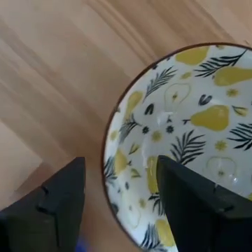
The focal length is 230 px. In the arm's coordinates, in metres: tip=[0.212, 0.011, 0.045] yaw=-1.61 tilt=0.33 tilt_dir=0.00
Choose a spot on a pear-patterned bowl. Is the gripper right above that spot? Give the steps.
Pear-patterned bowl: at (218, 143)
Spot straight below the gripper: (118, 148)
Error right in the image ~ 0.066 m
Error up in the image ~ 0.006 m
Image right, in the arm's axes = (cos(yaw), sin(yaw)) = (cos(-1.61), sin(-1.61)) = (-0.039, -0.999)
Image up, in the arm's axes = (-sin(yaw), cos(yaw)) = (0.999, -0.039)
Move = error right * image right + error up * image up = 0.066 * (-0.039, -0.999) + 0.006 * (0.999, -0.039) = (0.003, -0.066) m
Goal = tip + move = (0.212, 0.011) + (0.003, -0.066) = (0.215, -0.055) m
Length of the move = sqrt(0.003**2 + (-0.066)**2) = 0.066 m
Lined up (within 0.02 m)? 0.066 >= 0.02, so no
